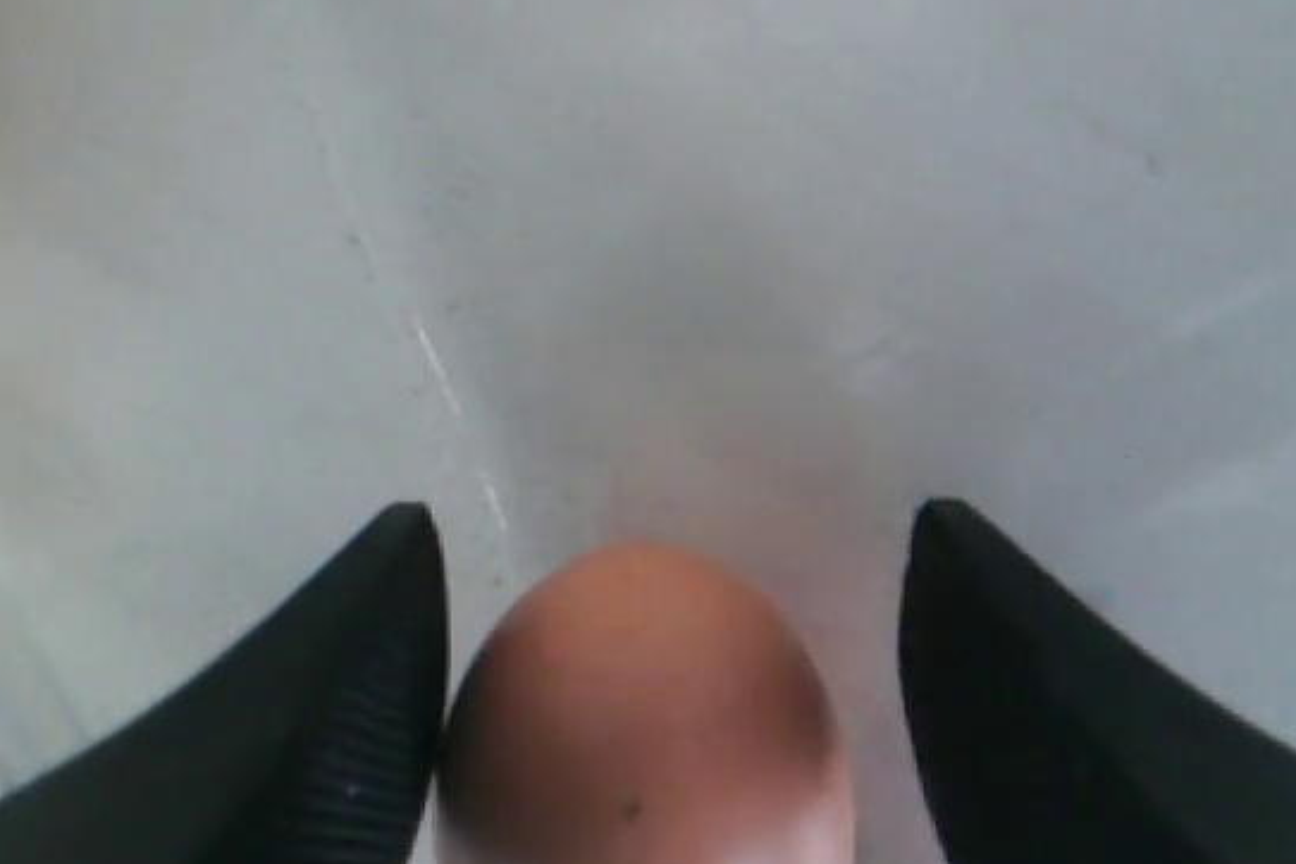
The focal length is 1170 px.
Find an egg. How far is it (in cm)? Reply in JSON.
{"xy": [645, 748], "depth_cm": 10.1}
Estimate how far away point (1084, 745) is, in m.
0.076
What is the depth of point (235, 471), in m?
0.156
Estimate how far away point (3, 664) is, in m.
0.188
